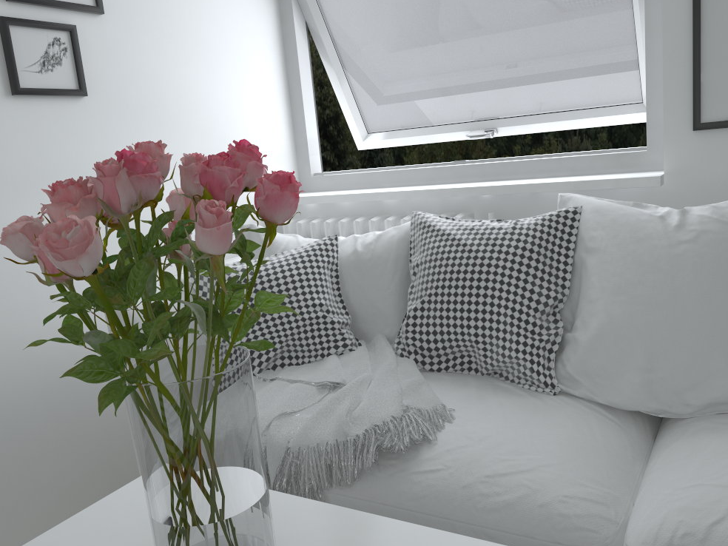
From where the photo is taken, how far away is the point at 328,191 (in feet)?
8.69

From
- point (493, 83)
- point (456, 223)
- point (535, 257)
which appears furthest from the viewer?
point (493, 83)

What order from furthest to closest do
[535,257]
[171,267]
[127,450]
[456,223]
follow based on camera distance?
1. [171,267]
2. [127,450]
3. [456,223]
4. [535,257]

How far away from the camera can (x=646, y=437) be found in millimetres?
1482

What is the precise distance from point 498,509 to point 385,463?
0.27 metres

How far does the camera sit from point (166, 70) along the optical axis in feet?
7.05

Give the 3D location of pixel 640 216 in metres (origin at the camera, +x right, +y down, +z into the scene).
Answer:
(0.68, -0.14, 1.62)

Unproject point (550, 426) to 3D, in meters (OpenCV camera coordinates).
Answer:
(0.40, 0.33, 1.42)

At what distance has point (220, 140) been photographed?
236 centimetres

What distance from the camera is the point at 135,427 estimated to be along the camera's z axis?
0.84 m

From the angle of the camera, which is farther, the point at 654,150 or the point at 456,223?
the point at 654,150

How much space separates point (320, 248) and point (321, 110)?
234 inches

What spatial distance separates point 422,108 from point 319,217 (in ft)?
2.18

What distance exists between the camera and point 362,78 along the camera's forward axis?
2.80m

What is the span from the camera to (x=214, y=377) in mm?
811

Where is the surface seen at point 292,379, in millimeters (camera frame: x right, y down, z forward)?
(-192, 287, 1761)

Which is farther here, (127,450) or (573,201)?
(127,450)

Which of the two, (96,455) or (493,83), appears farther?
(493,83)

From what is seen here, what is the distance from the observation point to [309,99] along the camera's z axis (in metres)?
2.71

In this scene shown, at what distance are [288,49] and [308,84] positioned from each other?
158mm

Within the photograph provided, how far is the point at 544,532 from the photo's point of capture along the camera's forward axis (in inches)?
46.2

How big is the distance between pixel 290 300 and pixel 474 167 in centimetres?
91

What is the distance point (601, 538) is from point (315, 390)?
2.54 ft
